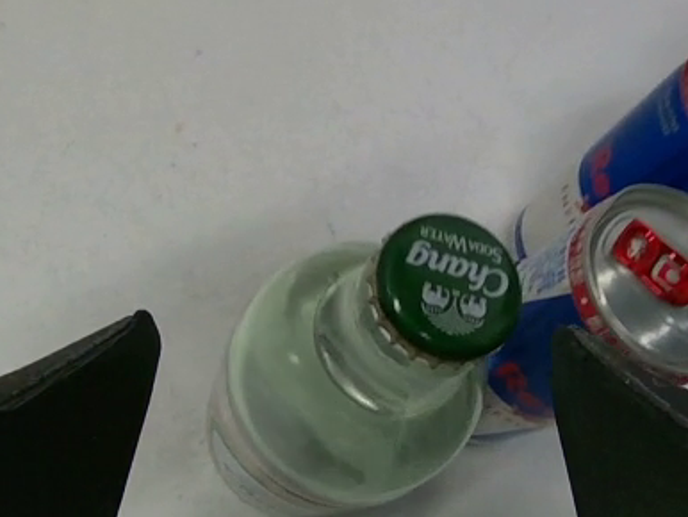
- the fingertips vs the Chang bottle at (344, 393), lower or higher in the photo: higher
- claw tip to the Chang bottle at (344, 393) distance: 0.6 in
